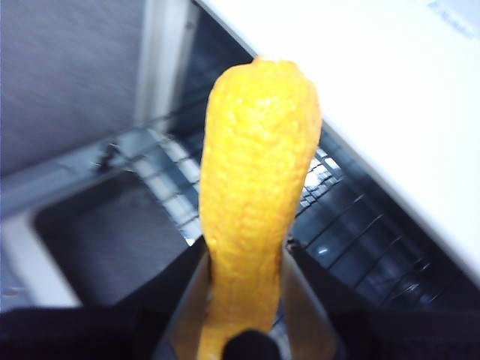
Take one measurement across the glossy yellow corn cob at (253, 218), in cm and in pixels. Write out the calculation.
True span ≈ 9.2 cm
Edges: (242, 331), (269, 61)
Span in pixels = √((269 − 242)² + (331 − 61)²) = 271 px
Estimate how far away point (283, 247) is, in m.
0.11
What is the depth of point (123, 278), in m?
0.28
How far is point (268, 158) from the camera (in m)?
0.10
